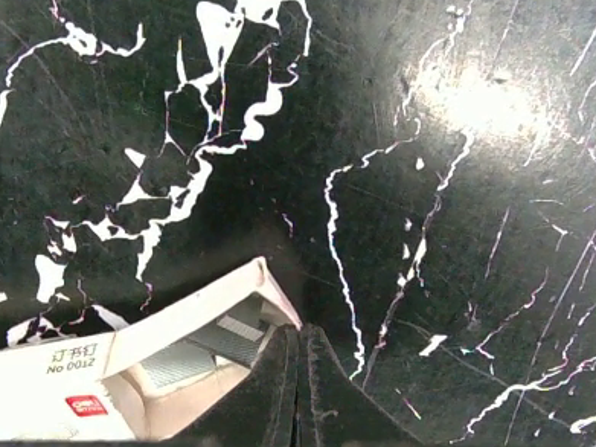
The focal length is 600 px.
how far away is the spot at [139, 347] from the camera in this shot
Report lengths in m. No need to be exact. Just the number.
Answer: 0.14
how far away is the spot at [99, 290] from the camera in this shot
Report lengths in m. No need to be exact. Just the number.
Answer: 0.15
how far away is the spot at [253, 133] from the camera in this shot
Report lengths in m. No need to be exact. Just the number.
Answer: 0.13
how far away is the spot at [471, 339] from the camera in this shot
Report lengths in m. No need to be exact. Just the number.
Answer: 0.15
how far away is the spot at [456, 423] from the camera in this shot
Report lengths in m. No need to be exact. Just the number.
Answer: 0.17
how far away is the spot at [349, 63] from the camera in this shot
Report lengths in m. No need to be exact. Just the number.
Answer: 0.12
